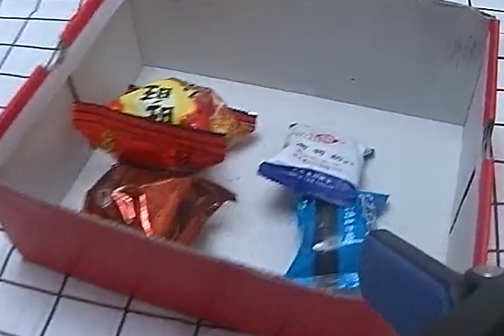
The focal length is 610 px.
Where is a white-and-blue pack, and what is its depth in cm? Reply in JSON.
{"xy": [314, 163], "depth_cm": 39.5}
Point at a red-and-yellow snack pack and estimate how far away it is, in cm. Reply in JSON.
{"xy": [163, 123], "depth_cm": 39.0}
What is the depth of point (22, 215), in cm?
34.3
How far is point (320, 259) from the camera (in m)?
0.348
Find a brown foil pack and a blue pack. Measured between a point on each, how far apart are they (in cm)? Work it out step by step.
Brown foil pack: at (154, 205), depth: about 36.4 cm
Blue pack: at (336, 233), depth: about 35.5 cm
Offset in the image plane: about 11.2 cm
Depth offset = 36.4 - 35.5 = 0.9 cm
Straight-line distance = sqrt(offset in the image plane^2 + depth offset^2) = sqrt(11.2^2 + 0.9^2) = 11.2 cm
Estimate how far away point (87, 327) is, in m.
0.373
